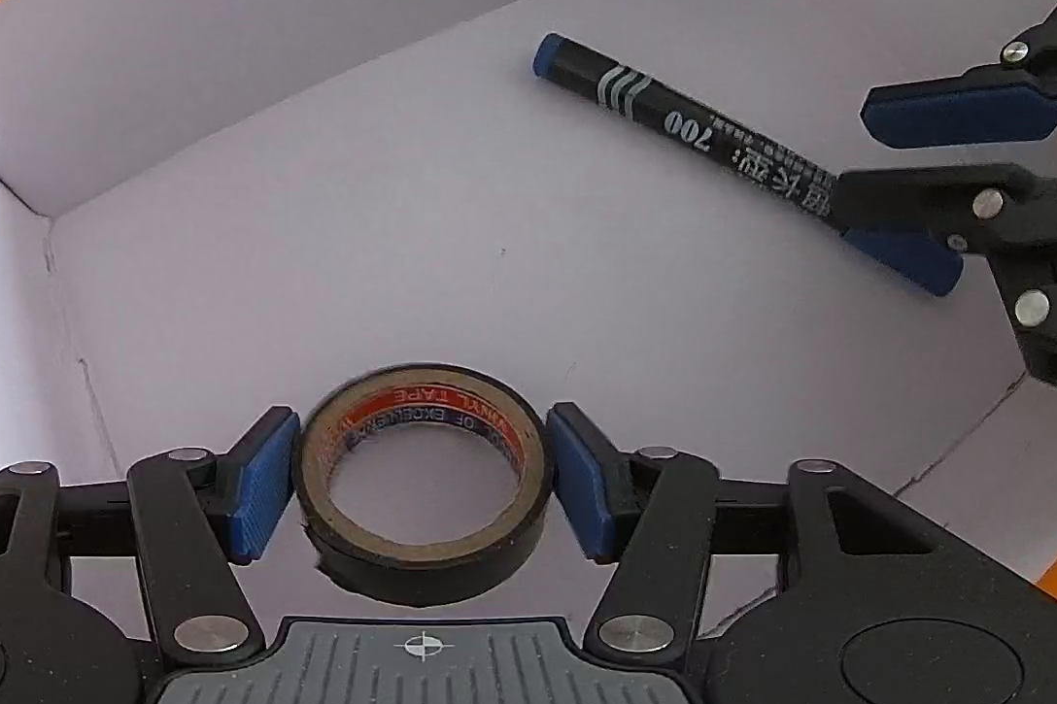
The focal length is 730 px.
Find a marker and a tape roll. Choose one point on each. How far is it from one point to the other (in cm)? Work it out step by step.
Marker: at (567, 64), depth ≈ 20.4 cm
Tape roll: at (443, 572), depth ≈ 11.6 cm
Difference across the image ≈ 11.5 cm
Depth difference = 20.4 − 11.6 = 8.8 cm
Distance = √(difference across the image² + depth difference²) = √(11.5² + 8.8²) = 14.5 cm
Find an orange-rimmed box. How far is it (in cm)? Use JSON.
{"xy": [227, 143], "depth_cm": 21.7}
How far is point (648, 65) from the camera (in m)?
0.218
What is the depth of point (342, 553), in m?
0.120
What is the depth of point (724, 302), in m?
0.188
